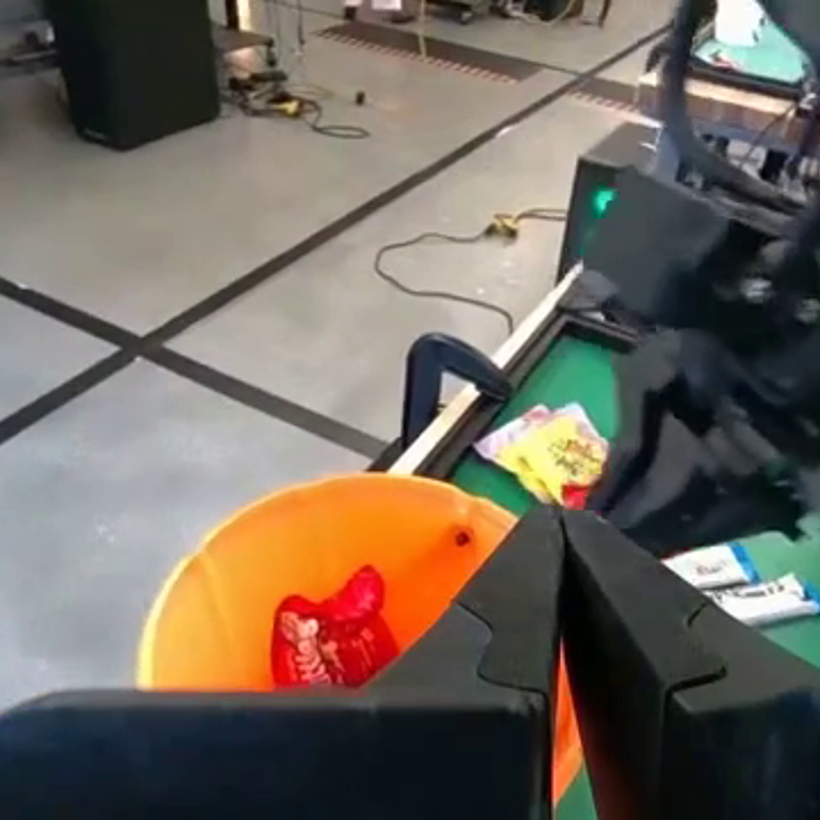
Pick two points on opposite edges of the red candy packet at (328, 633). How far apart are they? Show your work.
Actual size: about 5.9 cm
Opposite edges: (271, 645), (383, 622)
Size in pixels = sqrt((383 - 271)^2 + (645 - 622)^2) = 114 px
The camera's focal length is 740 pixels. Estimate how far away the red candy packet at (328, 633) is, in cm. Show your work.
Distance = focal length * actual size / size in pixels = 740 * 5.9 / 114 = 38.3 cm
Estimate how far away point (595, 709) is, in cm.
8.2
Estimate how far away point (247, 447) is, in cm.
178.2
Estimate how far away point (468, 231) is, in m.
2.83
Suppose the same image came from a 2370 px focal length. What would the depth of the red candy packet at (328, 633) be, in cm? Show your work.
Distance = focal length * actual size / size in pixels = 2370 * 5.9 / 114 = 122.7 cm
